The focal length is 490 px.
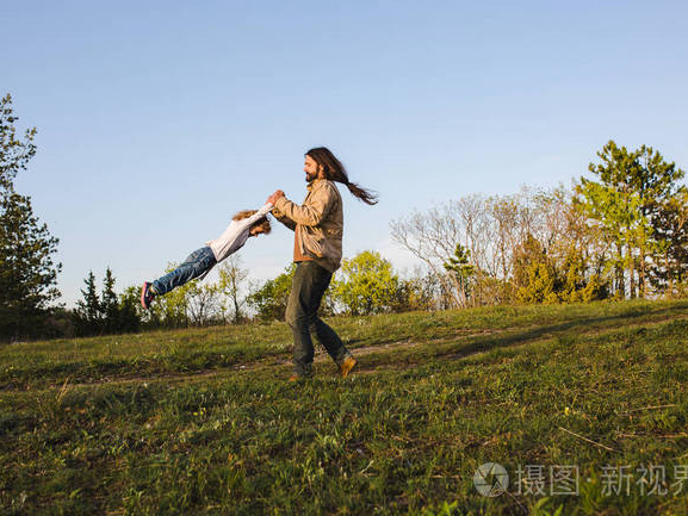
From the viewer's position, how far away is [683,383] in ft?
15.5

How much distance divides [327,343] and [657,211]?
32871 millimetres

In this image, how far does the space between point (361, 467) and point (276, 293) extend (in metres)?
26.4

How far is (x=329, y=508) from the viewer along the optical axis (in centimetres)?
279

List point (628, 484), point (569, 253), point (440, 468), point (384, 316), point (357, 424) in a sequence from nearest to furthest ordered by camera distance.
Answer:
point (628, 484)
point (440, 468)
point (357, 424)
point (384, 316)
point (569, 253)

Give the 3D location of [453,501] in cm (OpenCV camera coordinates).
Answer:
(59, 132, 271)

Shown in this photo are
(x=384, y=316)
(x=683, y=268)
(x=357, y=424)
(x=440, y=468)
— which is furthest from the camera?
(x=683, y=268)

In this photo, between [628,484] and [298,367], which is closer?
[628,484]

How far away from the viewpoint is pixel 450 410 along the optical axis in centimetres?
431

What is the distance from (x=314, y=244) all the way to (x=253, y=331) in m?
8.20

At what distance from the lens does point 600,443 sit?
333cm

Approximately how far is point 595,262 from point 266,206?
27852mm

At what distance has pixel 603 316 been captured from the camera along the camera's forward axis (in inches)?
504

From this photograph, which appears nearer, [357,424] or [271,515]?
[271,515]

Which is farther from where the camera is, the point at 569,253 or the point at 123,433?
the point at 569,253

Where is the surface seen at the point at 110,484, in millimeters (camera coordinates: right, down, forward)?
(-1573, 1524, 3254)

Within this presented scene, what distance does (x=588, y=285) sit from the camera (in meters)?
24.3

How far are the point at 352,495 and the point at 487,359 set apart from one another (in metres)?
4.45

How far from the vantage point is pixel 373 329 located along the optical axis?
39.8 ft

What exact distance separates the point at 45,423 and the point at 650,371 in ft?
19.4

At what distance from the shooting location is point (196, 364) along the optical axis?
8.56m

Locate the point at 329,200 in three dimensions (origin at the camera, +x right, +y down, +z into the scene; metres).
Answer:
(-0.18, -0.71, 6.12)

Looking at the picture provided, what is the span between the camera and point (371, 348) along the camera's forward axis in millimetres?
9832
